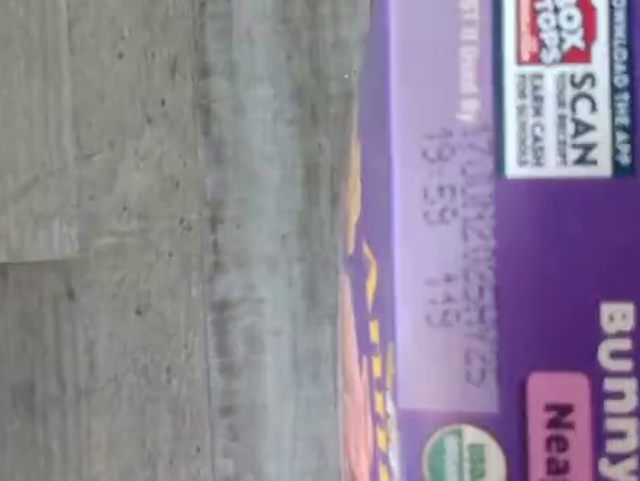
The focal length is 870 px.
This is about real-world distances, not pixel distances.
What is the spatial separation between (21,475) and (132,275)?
4.13 inches

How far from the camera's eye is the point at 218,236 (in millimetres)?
410

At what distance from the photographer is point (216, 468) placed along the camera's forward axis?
0.410 metres

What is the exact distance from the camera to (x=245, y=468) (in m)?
0.411

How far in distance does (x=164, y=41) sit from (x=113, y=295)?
0.397 ft

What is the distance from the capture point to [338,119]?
1.361 feet

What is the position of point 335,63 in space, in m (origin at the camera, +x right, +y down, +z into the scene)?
(0.008, -0.084, 0.415)

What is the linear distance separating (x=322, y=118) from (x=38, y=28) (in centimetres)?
13.8

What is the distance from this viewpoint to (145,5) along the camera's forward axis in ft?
1.338

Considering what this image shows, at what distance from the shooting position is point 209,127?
410mm

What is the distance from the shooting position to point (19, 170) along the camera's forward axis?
40.3 cm

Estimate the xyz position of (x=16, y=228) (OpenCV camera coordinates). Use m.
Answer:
(-0.140, -0.005, 0.403)

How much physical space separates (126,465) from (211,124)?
16.4 cm

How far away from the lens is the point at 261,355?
412 mm

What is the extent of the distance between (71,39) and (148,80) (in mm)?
40

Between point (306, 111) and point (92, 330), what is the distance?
0.144 m

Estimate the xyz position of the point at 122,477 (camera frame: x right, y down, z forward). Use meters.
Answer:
(-0.092, 0.110, 0.406)

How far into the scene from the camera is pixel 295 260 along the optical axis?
0.413 m
